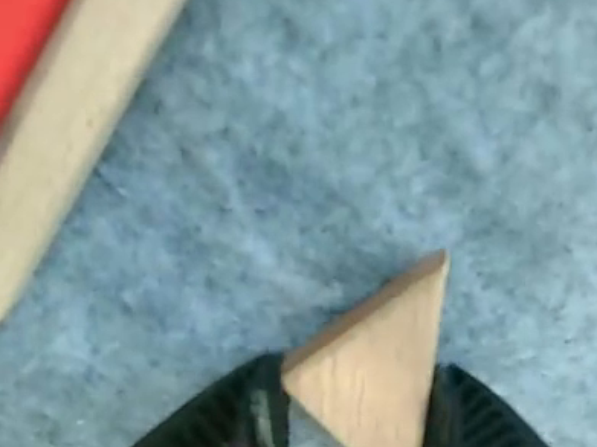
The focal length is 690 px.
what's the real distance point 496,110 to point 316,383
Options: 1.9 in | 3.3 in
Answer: 1.9 in
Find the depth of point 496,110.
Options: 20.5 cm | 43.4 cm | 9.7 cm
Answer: 9.7 cm
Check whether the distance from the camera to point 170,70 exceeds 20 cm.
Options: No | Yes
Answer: No
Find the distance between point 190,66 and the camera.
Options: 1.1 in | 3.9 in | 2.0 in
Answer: 3.9 in
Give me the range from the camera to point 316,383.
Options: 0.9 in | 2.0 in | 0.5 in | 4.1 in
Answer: 4.1 in
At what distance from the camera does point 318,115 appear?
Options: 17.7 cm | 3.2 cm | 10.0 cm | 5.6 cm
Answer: 10.0 cm
